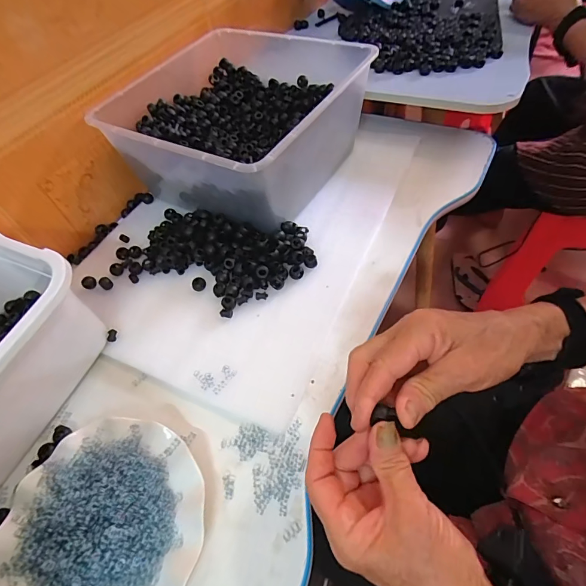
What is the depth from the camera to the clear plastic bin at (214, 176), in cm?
55.4
